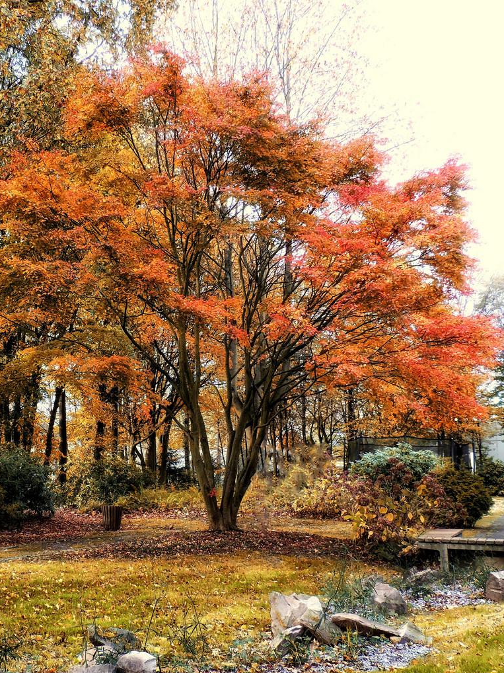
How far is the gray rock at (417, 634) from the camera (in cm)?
489.8
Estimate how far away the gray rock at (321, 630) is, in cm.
481.6
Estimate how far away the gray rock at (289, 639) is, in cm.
475.4
